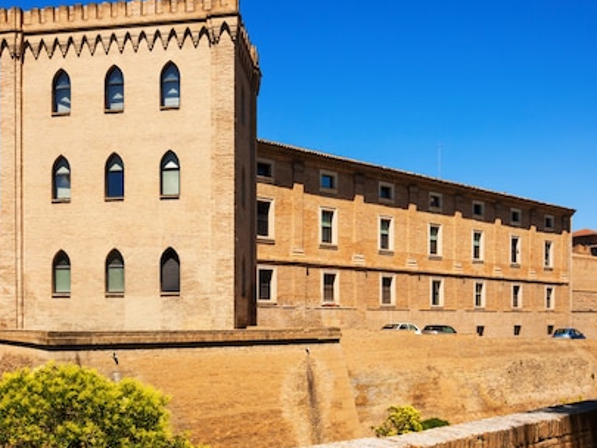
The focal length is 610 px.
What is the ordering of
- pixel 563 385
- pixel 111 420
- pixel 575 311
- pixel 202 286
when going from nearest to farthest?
1. pixel 111 420
2. pixel 202 286
3. pixel 563 385
4. pixel 575 311

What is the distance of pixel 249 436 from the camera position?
17.3 meters

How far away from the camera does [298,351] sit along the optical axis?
1981cm

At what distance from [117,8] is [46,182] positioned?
6592 millimetres

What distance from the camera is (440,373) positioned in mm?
28066

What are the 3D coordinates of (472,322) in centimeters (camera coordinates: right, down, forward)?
(1291, 733, 4608)

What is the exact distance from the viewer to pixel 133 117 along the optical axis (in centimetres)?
2103

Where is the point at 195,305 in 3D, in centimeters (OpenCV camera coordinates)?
(-346, 274, 2019)

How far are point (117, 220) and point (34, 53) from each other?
22.7 feet

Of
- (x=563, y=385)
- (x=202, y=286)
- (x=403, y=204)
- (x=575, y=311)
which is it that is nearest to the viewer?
(x=202, y=286)

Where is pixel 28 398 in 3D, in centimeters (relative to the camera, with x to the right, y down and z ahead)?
(-586, 379, 1278)

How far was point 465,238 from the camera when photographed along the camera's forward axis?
153ft

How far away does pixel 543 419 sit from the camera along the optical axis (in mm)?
8297

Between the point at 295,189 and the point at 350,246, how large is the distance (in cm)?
561

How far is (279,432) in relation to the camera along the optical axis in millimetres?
18157

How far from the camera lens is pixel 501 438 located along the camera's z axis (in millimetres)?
7551

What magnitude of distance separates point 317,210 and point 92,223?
751 inches

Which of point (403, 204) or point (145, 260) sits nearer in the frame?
point (145, 260)

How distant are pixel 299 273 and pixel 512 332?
72.5ft

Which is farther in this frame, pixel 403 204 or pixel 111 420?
pixel 403 204

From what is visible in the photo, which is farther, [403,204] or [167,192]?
[403,204]

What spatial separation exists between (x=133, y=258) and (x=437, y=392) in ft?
50.4

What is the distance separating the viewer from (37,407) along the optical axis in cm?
1272
